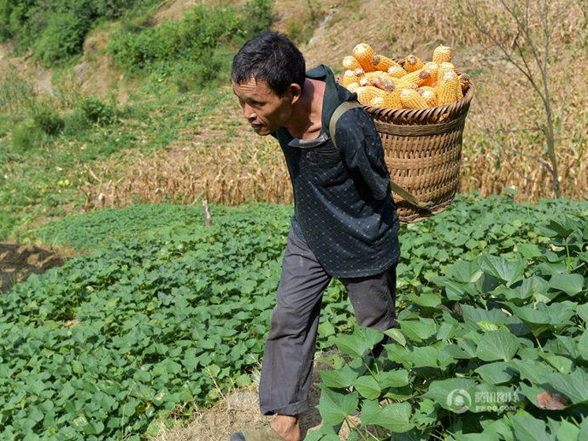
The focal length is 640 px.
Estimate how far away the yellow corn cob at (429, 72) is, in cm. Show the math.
Endpoints: (428, 62), (428, 86)
Physical size ≈ 11.6 cm
Size in the image = 86 - 62 = 24 px
Depth = focal length × physical size / size in the image = 640 × 11.6 / 24 = 309.3 cm
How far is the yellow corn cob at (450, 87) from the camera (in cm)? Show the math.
Endpoints: (449, 71), (449, 105)
Physical size ≈ 15.8 cm
Size in the image = 105 - 71 = 34 px
Depth = focal length × physical size / size in the image = 640 × 15.8 / 34 = 297.4 cm
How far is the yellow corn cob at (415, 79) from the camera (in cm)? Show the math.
Endpoints: (399, 82), (431, 76)
Physical size ≈ 15.7 cm
Size in the image = √((431 - 399)² + (82 - 76)²) = 33 px
Depth = focal length × physical size / size in the image = 640 × 15.7 / 33 = 304.5 cm
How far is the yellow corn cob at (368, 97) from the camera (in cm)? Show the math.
Endpoints: (355, 92), (384, 92)
Physical size ≈ 13.2 cm
Size in the image = 384 - 355 = 29 px
Depth = focal length × physical size / size in the image = 640 × 13.2 / 29 = 291.3 cm
